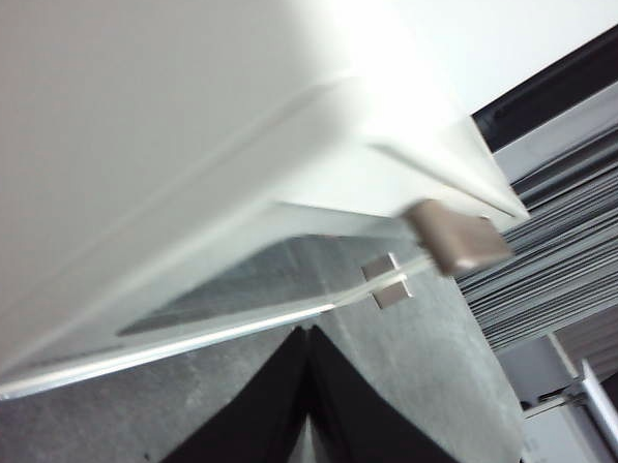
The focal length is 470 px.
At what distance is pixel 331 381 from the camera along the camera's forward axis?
9.0cm

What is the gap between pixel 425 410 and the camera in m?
0.551

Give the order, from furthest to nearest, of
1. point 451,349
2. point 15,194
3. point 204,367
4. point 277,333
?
point 451,349
point 277,333
point 204,367
point 15,194

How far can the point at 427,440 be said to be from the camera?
74 millimetres

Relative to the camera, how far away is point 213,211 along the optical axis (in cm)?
10.2

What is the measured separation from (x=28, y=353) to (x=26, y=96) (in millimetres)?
75

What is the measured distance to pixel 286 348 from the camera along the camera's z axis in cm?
10.4

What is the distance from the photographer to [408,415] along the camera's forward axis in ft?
1.664

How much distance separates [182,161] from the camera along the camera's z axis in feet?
0.343

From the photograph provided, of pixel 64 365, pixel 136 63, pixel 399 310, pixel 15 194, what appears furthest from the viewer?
pixel 399 310

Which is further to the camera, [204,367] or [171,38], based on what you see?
[204,367]

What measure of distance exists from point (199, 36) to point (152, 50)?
1.4 cm

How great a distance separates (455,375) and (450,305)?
0.639 feet

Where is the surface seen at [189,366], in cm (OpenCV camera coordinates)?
(-7.5, 8.5, 29.6)

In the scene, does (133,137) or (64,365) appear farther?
(64,365)

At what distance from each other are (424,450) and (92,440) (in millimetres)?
209

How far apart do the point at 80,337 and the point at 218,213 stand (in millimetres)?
76

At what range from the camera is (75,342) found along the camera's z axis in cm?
14.8

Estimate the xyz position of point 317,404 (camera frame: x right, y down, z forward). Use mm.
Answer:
(2, 37, 100)

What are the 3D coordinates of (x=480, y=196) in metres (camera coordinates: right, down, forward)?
(0.069, -0.014, 0.190)

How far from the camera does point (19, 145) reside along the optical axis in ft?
0.442

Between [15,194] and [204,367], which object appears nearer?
[15,194]

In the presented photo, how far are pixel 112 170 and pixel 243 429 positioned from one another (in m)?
0.073
